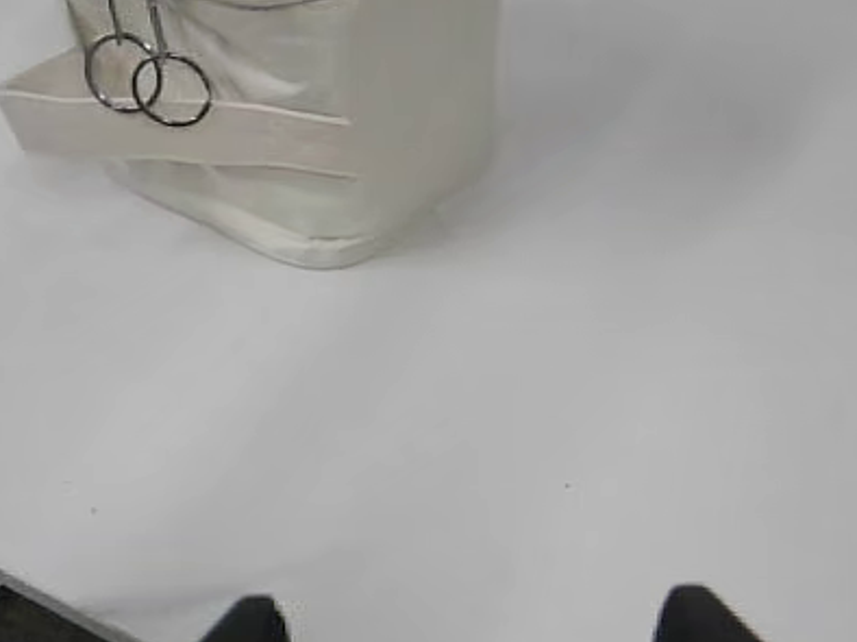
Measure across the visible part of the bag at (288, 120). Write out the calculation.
True size ≈ 22.2 cm
Endpoints: (9, 120), (494, 120)
Apparent size = 494 − 9 = 485 px
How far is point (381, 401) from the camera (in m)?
0.428
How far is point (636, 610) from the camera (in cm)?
35.6
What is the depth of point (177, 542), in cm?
38.3
